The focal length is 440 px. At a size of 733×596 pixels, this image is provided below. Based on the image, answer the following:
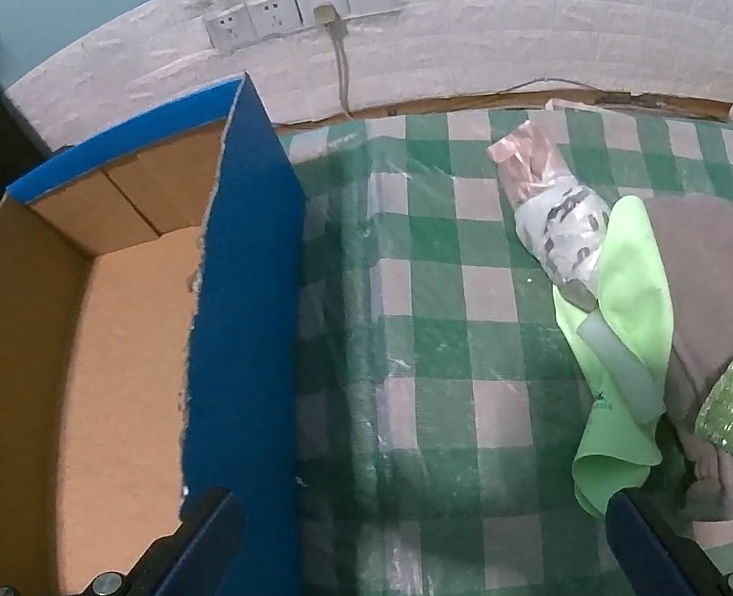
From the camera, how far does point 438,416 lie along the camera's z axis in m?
0.210

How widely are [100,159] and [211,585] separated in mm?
278

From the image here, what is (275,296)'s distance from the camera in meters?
0.231

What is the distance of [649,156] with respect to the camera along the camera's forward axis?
0.277 metres

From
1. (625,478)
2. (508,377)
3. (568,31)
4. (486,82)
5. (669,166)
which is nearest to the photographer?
(625,478)

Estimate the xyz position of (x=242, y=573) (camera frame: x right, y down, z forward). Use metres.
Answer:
(-0.050, 0.099, 0.136)

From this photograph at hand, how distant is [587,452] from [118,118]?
41.01 inches

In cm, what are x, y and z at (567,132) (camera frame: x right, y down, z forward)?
(14.5, -12.9, 28.9)

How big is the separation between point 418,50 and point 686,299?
742 millimetres

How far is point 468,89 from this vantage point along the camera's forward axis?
0.837 m

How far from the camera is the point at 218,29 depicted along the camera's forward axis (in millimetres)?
681

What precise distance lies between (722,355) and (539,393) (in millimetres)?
102

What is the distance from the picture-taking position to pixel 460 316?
9.36 inches

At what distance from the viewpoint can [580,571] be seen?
6.53 inches

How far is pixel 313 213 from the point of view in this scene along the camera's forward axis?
30.1 centimetres

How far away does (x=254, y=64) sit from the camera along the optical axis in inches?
30.05

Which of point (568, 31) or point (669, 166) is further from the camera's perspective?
point (568, 31)

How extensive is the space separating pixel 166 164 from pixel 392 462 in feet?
0.770

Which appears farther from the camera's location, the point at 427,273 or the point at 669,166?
the point at 669,166

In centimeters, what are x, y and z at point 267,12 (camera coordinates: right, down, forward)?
(-19.3, -52.1, 66.5)

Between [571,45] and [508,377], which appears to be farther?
[571,45]

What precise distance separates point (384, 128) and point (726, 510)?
0.316m

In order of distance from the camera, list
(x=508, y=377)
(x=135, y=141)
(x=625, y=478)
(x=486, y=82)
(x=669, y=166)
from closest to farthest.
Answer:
(x=625, y=478) < (x=508, y=377) < (x=135, y=141) < (x=669, y=166) < (x=486, y=82)
